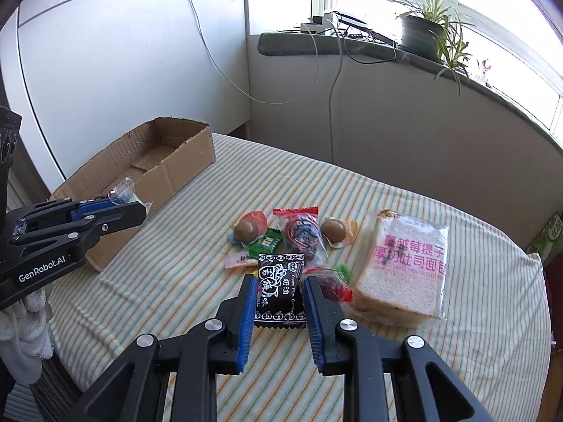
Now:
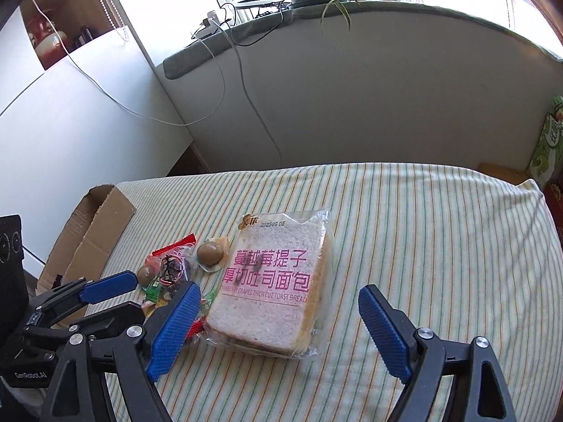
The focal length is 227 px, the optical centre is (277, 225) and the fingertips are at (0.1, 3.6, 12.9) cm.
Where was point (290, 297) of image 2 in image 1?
[437, 277]
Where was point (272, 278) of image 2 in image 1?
[422, 261]
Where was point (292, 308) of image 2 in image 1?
[435, 285]
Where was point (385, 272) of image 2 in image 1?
[460, 279]
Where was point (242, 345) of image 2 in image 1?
[384, 314]
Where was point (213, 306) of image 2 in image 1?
[364, 276]
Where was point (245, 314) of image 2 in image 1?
[395, 286]
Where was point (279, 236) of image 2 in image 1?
[422, 233]
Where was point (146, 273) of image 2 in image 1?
[249, 229]
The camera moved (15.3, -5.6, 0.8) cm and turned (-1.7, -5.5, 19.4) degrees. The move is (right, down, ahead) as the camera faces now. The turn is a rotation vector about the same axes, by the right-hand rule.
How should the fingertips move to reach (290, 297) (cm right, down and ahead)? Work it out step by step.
In image 1: (437, 277)
Lens distortion: too large to triangulate
Estimated depth ≈ 13.9 cm
Right of the camera ≈ 0.8 cm
Down from the camera ≈ 4.6 cm
From the fingertips = (right, down, depth) − fingertips = (0.8, 4.6, 13.9) − (0.1, 3.6, 12.9) = (0.7, 1.0, 1.0) cm
Between the fingers? maybe
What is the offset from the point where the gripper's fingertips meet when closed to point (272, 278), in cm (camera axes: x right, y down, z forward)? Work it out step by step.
In image 1: (422, 261)
Lens distortion: too large to triangulate
Estimated depth ≈ 15.3 cm
Right of the camera = (x − centre x) × depth ÷ focal length = (272 − 277) × 15.3 ÷ 227 = -0.3 cm
Down from the camera = (y − centre y) × depth ÷ focal length = (278 − 225) × 15.3 ÷ 227 = 3.6 cm
From the fingertips = (right, down, depth) − fingertips = (-0.3, 3.6, 15.3) − (0.1, 3.6, 12.9) = (-0.4, 0.0, 2.4) cm
Between the fingers? no
